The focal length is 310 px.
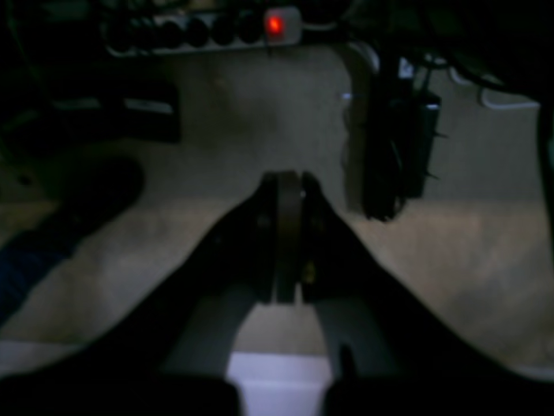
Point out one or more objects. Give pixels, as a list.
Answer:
- power strip (206, 28)

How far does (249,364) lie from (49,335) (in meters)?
0.71

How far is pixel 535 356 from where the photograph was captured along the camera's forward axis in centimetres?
96.5

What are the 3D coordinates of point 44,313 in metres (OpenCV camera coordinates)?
(-0.763, 0.346, 1.030)

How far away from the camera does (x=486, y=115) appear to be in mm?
629

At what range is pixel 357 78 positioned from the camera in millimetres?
598

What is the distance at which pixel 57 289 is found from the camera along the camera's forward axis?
96.8 cm

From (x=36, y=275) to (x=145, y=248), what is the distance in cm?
30.6

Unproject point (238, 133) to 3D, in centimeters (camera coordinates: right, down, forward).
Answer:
(-8.2, -15.9, 67.4)

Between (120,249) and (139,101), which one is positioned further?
(120,249)

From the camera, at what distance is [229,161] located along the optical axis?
709 mm

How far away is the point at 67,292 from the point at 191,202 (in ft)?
1.80

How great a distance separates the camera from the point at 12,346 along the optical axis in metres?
1.09

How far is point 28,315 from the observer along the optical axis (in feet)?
3.41

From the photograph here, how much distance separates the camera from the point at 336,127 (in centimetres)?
65.0

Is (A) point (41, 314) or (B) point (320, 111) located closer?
(B) point (320, 111)

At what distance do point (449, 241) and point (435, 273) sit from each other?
0.337ft
